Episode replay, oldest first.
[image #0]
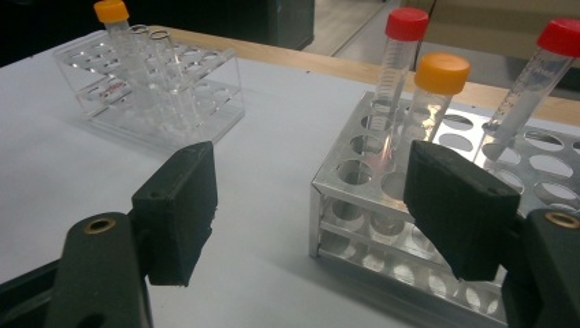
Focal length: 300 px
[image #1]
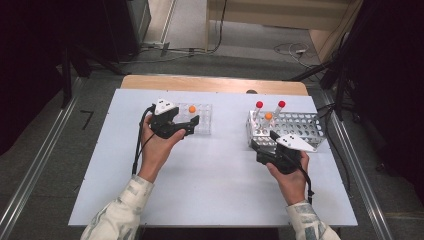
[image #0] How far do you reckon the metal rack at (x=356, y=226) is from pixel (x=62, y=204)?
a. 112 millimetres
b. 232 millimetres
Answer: b
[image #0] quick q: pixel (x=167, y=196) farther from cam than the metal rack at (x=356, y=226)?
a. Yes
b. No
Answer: b
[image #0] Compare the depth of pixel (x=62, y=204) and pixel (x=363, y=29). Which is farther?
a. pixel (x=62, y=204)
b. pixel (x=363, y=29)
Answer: b
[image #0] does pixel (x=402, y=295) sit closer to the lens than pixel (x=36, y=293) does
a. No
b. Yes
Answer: a
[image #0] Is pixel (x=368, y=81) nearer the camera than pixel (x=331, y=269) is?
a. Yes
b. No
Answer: b
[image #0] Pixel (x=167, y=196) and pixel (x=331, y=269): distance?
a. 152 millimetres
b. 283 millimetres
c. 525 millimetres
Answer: a
